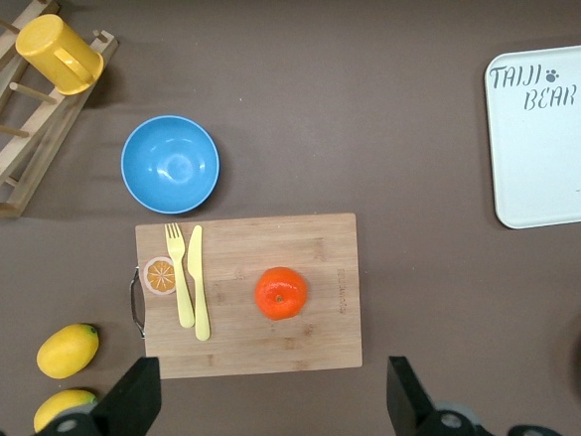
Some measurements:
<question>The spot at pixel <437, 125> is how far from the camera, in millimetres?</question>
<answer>Looks like 576 millimeters.</answer>
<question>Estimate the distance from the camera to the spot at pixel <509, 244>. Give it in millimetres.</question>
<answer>Maybe 585 millimeters.</answer>
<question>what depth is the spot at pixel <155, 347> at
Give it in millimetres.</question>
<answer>583 millimeters from the camera.</answer>
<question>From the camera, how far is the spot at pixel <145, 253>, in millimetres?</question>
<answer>The spot at pixel <145, 253> sits about 574 millimeters away.</answer>
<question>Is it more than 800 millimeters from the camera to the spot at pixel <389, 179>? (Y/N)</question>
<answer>N.</answer>
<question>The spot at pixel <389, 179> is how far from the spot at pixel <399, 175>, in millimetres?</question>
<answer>roughly 16 millimeters</answer>
